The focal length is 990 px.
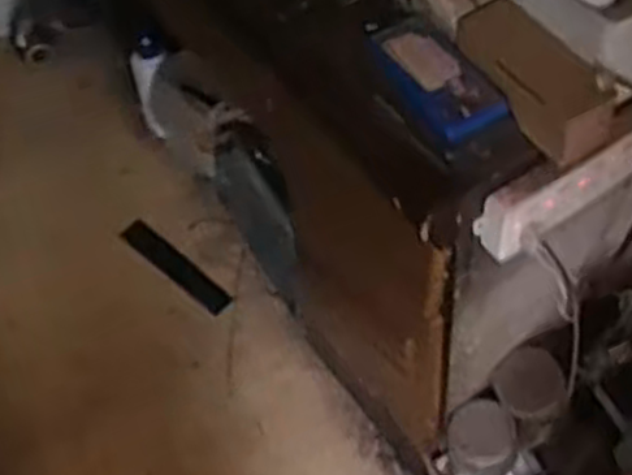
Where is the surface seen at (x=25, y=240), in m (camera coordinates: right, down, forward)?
(-0.480, 0.001, 1.686)

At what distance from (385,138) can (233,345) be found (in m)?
0.717

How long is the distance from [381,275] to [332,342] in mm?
371

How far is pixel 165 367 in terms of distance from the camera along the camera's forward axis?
1.543 metres

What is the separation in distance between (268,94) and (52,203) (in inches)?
28.88

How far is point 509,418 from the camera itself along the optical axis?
3.960 feet

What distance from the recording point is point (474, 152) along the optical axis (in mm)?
863

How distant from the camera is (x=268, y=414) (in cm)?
146.9

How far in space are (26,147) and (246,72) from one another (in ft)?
2.603

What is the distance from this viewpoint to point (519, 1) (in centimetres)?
86.3

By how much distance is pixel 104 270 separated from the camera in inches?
64.89

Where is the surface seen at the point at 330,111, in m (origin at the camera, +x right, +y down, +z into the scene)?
(0.015, -0.119, 0.929)

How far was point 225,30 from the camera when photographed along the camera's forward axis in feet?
3.572

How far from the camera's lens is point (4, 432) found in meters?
1.518

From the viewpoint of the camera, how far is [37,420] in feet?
5.009

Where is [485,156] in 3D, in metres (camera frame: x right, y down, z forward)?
(0.150, -0.072, 0.866)
